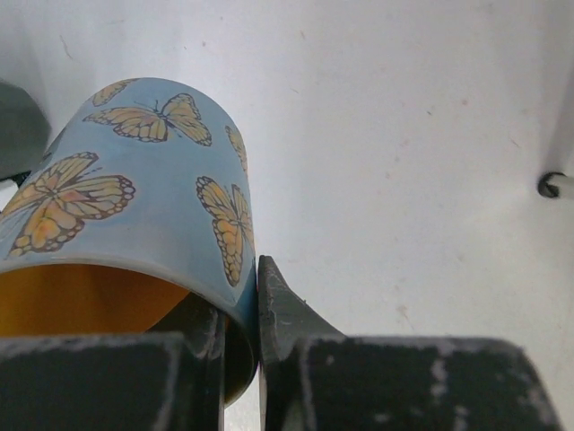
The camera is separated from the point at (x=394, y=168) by 33cm.
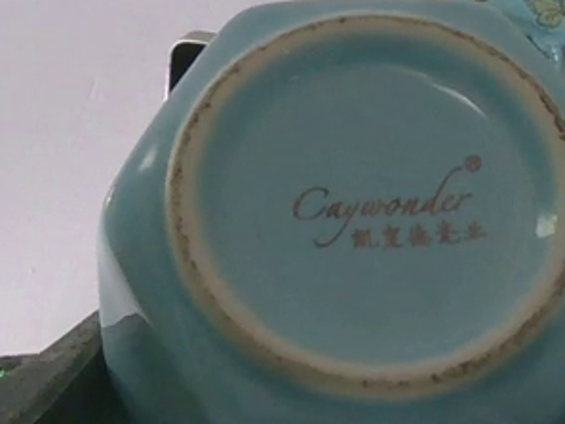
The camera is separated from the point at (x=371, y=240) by 9cm.
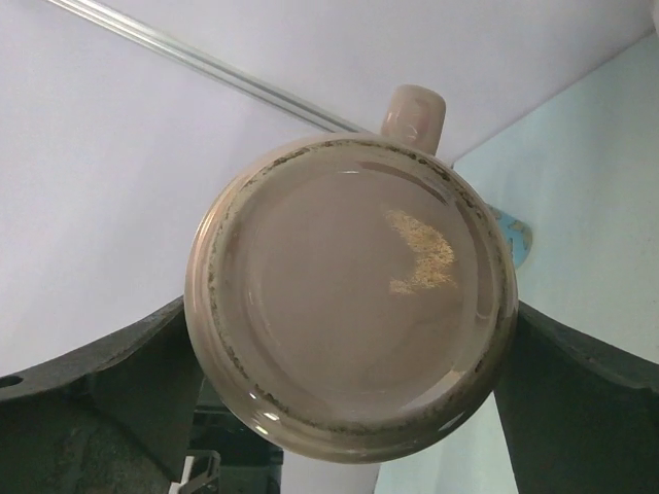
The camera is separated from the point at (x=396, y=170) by 11cm.
